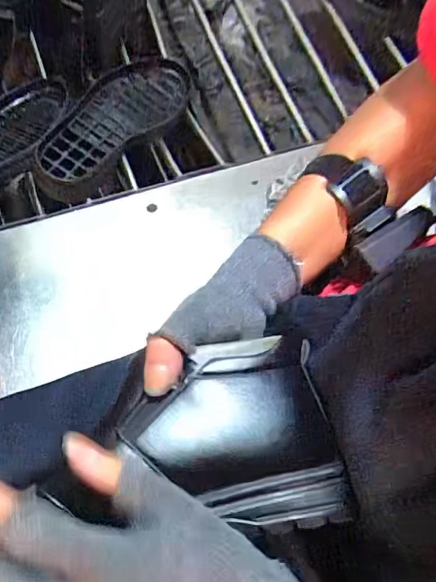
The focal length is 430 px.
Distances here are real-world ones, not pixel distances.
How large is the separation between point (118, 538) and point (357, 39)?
860 millimetres

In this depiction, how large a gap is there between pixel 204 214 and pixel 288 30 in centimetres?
48.5

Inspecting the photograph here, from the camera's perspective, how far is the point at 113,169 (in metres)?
0.628

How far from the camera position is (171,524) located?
21.2 cm

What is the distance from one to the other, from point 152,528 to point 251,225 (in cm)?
44.8

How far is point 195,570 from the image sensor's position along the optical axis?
0.202 m

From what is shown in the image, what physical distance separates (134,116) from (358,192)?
418 millimetres

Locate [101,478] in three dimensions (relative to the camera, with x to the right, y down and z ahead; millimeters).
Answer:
(-66, 107, 219)

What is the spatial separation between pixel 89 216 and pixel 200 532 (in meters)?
0.433

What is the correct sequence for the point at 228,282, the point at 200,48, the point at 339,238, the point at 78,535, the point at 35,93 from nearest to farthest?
the point at 78,535, the point at 228,282, the point at 339,238, the point at 35,93, the point at 200,48

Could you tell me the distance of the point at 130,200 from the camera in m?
0.575

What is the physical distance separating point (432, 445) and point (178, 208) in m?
0.414

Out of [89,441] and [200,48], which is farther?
[200,48]

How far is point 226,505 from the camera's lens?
0.263 m

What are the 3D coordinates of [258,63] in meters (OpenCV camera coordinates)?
(0.039, -0.346, 0.883)

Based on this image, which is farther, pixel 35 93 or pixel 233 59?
pixel 233 59

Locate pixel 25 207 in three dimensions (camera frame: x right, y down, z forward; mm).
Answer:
(-271, -108, 599)

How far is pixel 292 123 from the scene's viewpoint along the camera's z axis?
2.774 feet

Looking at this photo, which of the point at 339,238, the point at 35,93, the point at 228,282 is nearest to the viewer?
the point at 228,282

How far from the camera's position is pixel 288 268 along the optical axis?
383mm

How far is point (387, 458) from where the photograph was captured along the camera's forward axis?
27.5cm

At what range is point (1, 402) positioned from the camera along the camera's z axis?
39.4cm
